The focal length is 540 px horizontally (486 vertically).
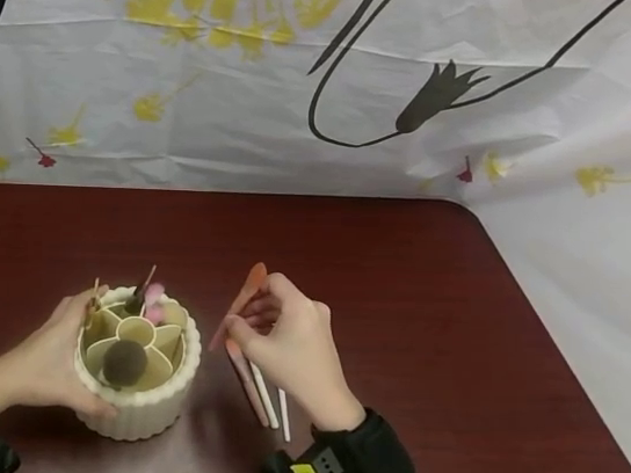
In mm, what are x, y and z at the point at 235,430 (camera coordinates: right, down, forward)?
(-82, 215, 574)

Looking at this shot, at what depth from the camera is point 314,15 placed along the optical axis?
1.792 ft

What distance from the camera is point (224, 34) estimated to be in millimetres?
557

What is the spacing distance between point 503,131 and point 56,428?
63.7 cm

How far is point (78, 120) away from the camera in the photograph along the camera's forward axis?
24.17 inches

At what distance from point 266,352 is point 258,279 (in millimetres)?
65

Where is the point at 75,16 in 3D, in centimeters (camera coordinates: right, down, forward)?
(-23.8, -25.0, 49.5)

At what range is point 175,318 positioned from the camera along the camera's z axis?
49.7 cm

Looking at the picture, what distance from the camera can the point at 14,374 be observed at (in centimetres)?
40.8

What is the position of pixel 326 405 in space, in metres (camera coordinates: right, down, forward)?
(0.004, 0.128, 0.411)

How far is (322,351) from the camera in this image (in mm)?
431

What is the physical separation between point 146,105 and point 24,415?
39.7 cm

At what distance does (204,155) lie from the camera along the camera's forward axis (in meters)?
0.709

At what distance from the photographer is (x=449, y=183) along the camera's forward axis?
865 mm

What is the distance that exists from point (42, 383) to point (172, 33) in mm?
403

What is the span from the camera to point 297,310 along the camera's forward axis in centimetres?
43.3

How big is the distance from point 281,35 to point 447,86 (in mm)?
193
